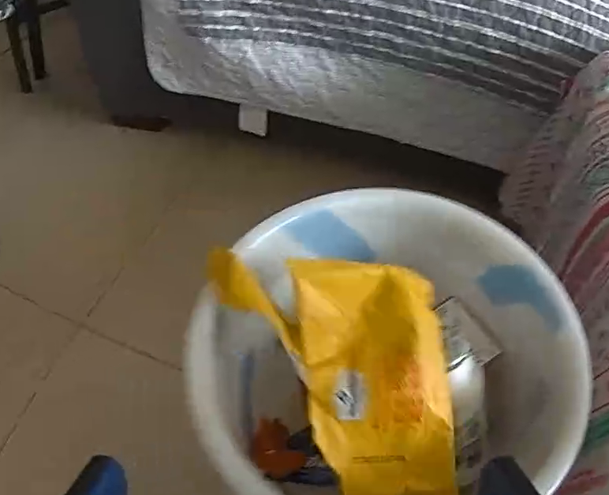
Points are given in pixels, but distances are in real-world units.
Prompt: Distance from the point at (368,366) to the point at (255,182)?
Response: 56.8 cm.

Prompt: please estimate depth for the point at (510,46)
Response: 45.0 cm.

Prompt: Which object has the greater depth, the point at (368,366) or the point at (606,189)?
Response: The point at (606,189).

